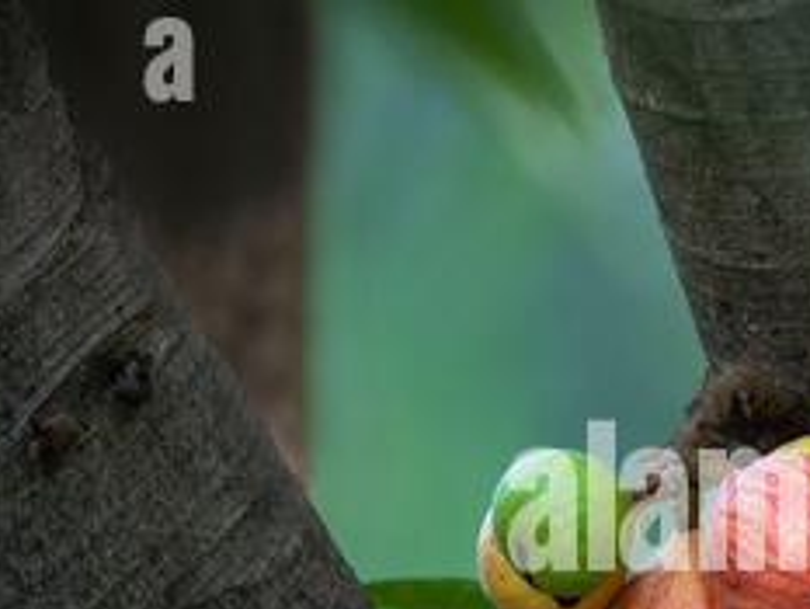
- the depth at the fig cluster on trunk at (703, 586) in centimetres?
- 46.3 centimetres
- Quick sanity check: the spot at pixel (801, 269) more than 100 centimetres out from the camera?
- no
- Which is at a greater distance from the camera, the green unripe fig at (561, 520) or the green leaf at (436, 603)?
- the green leaf
